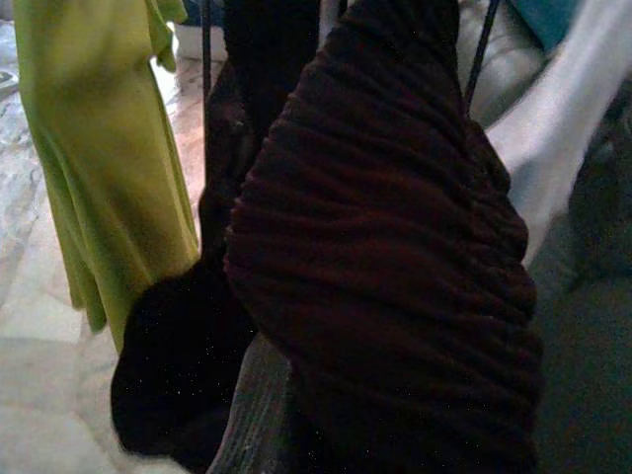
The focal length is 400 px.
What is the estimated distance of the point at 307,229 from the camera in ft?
0.21

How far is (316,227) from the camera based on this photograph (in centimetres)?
6.4

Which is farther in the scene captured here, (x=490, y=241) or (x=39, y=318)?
(x=39, y=318)

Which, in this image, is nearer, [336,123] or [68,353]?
[336,123]

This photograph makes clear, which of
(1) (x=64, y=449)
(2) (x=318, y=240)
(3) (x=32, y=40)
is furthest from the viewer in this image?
(1) (x=64, y=449)

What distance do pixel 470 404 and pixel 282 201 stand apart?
0.04m

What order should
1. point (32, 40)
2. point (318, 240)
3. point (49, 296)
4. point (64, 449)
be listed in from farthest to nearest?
point (49, 296), point (64, 449), point (32, 40), point (318, 240)

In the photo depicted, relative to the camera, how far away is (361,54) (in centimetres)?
6.9

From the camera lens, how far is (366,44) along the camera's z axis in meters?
0.07

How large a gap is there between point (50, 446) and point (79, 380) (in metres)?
0.11

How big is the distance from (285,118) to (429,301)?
0.04m

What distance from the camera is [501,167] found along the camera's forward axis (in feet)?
0.30

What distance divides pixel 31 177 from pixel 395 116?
1.26 metres

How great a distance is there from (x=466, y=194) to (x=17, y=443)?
0.90 metres

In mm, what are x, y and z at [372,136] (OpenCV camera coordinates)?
(10, -16, 68)

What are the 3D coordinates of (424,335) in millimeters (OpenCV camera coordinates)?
(17, 16, 62)

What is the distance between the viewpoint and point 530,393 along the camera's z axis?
0.219 ft

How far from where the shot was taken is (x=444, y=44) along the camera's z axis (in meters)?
0.08

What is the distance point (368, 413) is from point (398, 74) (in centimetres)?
5.6

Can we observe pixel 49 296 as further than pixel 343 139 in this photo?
Yes

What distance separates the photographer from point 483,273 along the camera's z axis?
0.227 ft

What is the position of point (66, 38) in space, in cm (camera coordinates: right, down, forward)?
(-17.3, -13.3, 28.0)

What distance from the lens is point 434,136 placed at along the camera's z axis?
0.07 metres
